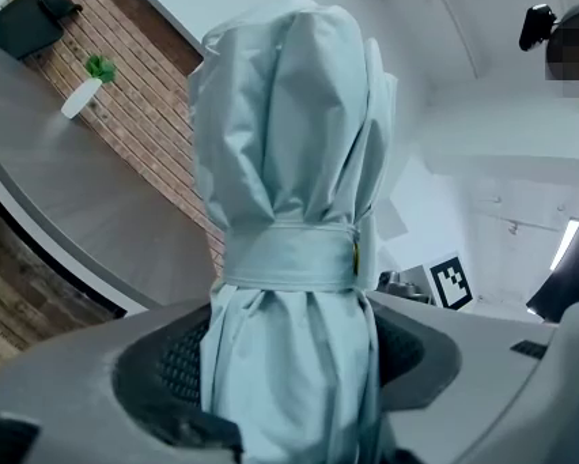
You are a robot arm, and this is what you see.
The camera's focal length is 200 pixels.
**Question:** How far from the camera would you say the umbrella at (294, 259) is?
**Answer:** 94 mm

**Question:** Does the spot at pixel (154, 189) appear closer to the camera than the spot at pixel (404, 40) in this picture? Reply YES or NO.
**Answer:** YES

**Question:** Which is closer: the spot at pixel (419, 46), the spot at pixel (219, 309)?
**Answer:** The spot at pixel (219, 309)

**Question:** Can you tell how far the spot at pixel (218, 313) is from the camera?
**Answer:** 92 mm

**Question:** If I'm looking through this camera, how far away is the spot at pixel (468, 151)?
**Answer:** 1060 mm

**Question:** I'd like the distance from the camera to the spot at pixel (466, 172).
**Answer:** 1181 mm

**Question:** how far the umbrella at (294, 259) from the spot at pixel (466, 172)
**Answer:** 1748 mm

